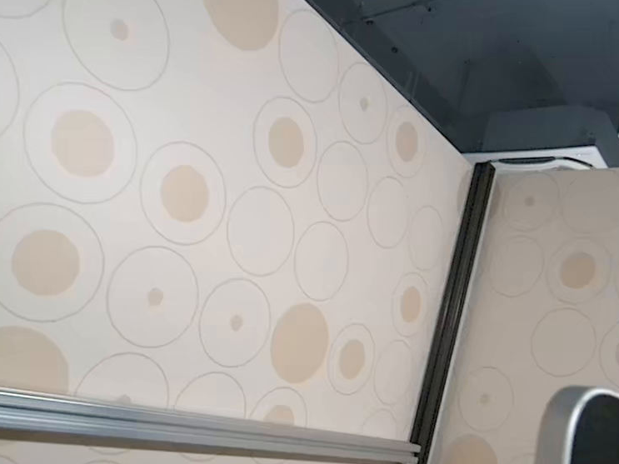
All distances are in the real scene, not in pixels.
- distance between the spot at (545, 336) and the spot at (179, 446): 23.2 inches
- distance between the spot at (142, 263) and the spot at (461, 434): 23.8 inches
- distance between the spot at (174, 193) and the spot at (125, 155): 2.5 inches
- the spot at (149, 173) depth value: 24.7 inches
